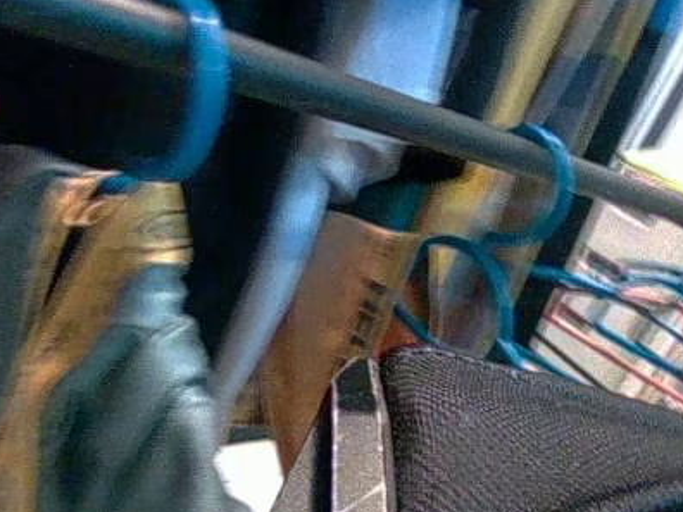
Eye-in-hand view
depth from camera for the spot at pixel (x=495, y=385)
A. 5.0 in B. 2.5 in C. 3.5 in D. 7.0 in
C. 3.5 in
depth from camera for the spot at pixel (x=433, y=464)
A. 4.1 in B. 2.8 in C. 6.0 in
B. 2.8 in
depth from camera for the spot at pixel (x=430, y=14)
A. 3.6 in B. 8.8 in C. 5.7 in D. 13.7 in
D. 13.7 in
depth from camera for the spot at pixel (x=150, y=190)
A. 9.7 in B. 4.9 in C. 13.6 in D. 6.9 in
A. 9.7 in
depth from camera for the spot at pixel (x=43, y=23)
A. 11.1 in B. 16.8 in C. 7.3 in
C. 7.3 in
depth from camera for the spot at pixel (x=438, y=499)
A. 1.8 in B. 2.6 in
B. 2.6 in
